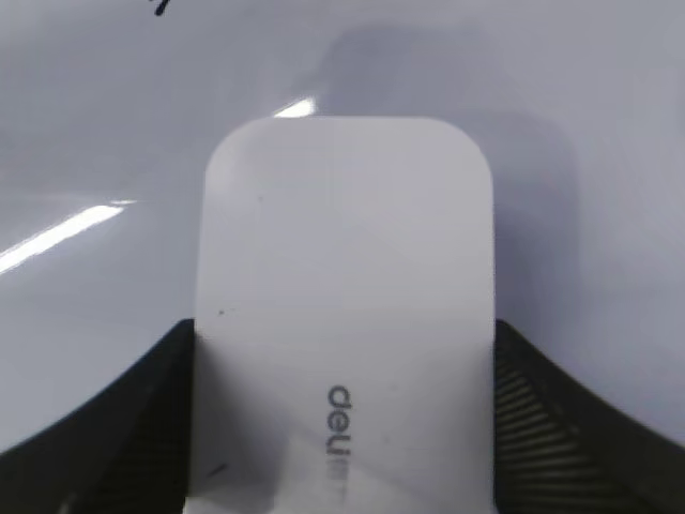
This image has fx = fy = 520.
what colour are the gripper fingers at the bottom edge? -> The gripper fingers are black.
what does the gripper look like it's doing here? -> It seems to be gripping or about to grip an object between its two jaws over a glossy surface.
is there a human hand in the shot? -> No, none visible.
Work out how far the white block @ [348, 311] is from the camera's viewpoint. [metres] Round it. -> Somewhere near 0.11 m.
